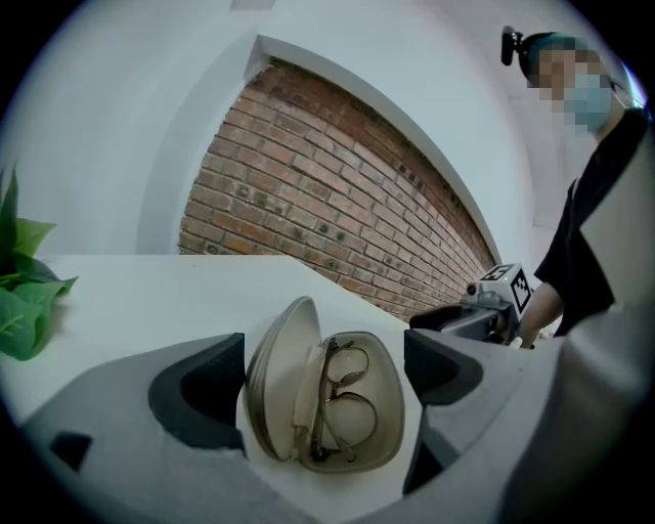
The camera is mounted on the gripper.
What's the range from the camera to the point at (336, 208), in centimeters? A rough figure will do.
58 cm

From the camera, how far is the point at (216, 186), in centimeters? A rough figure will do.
44 cm

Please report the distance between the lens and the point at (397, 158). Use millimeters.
594 mm

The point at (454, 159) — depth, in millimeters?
515 mm

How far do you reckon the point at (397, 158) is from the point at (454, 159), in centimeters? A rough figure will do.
28 cm

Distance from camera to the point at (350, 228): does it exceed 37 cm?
yes

